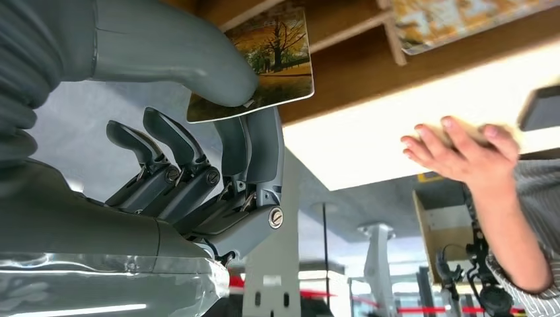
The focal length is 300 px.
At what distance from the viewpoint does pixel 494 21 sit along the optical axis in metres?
0.11

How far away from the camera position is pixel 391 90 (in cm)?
13.8

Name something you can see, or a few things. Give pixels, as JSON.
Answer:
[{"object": "autumn tree", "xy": [264, 63]}]

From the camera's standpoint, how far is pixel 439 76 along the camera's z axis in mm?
131
